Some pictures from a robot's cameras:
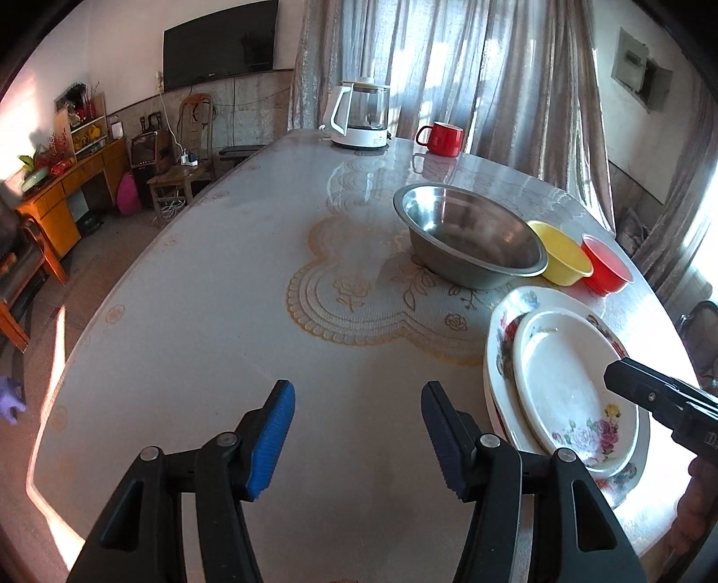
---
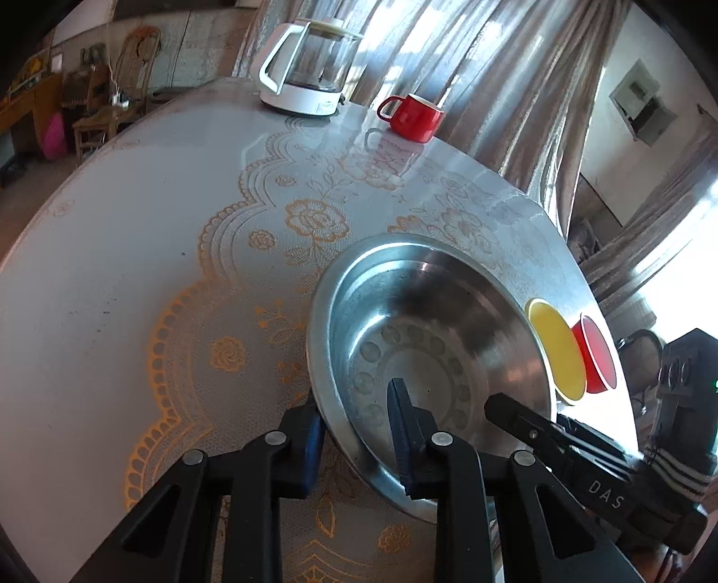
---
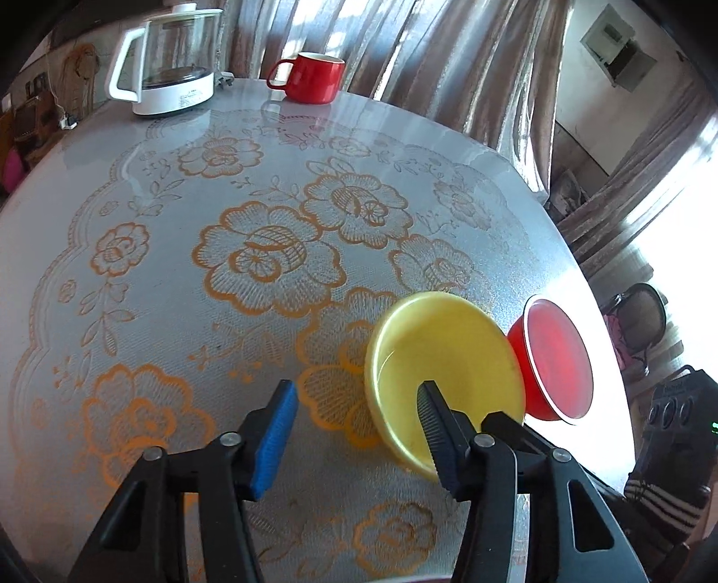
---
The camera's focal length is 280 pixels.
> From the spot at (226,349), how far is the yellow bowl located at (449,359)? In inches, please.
5.9 inches
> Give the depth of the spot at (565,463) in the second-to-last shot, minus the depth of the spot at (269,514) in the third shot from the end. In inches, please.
-1.4 inches
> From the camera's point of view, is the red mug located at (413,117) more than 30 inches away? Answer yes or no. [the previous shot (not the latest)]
No
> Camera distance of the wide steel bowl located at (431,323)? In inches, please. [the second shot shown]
7.9 inches
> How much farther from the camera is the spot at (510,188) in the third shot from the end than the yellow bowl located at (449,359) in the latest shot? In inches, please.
13.6 inches
